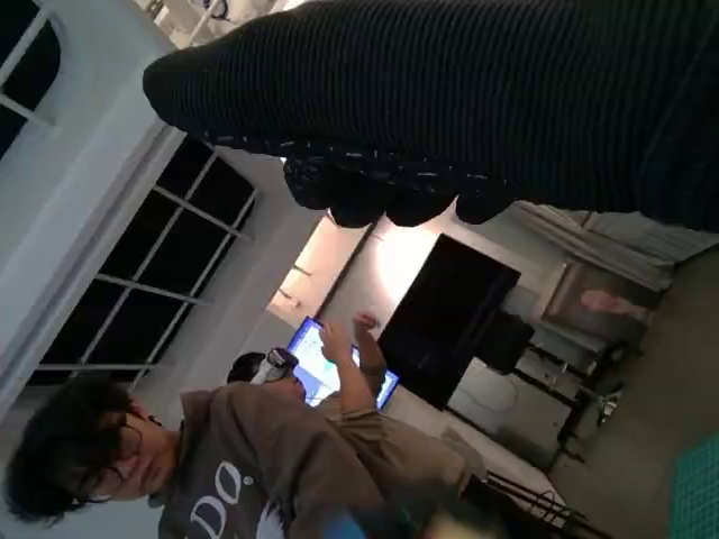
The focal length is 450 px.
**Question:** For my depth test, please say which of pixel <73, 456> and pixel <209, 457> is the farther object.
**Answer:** Pixel <209, 457>

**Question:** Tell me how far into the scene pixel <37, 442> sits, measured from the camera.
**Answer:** ~62.5 cm

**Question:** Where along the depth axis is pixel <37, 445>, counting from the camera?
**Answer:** ~62.4 cm

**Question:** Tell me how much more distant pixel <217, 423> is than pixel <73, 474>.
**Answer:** ~10.4 cm

